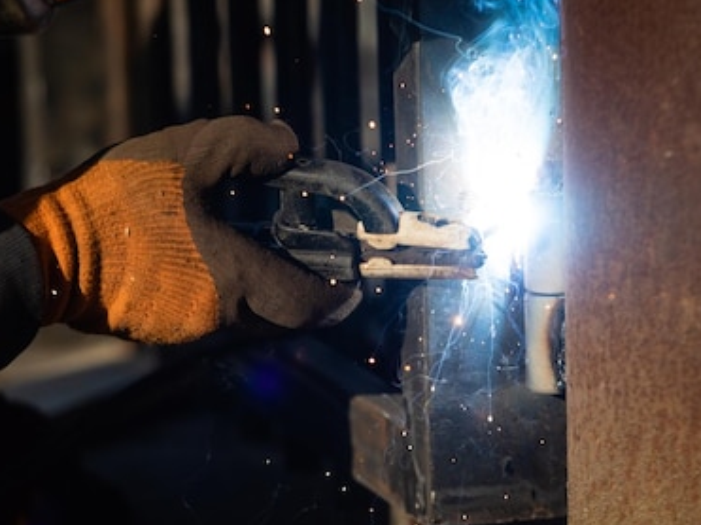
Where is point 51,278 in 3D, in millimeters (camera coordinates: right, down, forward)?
(-440, 24, 2013)

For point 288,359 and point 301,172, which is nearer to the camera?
point 301,172

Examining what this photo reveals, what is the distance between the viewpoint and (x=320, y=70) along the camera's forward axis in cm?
294

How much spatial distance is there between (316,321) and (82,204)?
404mm

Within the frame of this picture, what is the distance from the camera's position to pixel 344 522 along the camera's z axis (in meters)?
3.12

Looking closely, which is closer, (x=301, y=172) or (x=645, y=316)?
(x=645, y=316)

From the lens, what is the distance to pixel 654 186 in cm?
152

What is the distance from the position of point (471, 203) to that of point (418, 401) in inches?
14.4

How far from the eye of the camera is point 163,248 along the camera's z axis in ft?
6.79

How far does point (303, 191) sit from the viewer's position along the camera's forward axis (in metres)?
2.12

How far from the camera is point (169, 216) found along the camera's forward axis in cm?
208

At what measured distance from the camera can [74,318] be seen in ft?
6.95

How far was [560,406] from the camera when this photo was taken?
89.5 inches

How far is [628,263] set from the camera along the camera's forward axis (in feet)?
5.10

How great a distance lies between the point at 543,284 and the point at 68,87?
4039 mm

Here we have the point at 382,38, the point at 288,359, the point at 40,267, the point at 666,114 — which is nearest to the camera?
the point at 666,114

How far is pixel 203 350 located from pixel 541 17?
5.15 ft

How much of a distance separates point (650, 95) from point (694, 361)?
305mm

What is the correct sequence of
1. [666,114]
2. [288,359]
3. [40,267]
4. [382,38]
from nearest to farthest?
[666,114], [40,267], [382,38], [288,359]

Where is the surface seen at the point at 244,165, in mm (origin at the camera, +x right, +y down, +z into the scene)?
(-162, -149, 2083)

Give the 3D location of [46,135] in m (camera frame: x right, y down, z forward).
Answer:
(-1.26, -0.53, 5.68)

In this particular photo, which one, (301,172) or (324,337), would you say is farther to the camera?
(324,337)

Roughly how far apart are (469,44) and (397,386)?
29.2 inches
